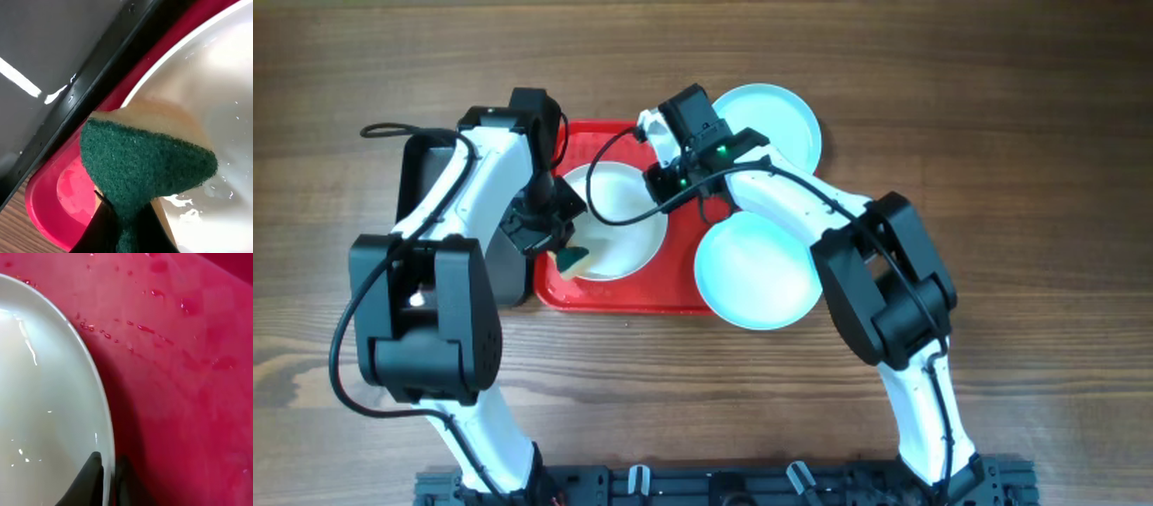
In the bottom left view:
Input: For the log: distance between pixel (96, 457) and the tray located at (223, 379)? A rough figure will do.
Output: ~0.06 meters
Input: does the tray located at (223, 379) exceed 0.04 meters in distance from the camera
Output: yes
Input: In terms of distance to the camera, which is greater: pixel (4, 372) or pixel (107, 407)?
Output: pixel (4, 372)
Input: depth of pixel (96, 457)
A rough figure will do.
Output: ~0.08 meters
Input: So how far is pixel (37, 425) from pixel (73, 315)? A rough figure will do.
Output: ~0.06 meters
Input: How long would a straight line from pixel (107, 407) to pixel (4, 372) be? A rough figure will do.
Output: ~0.07 meters
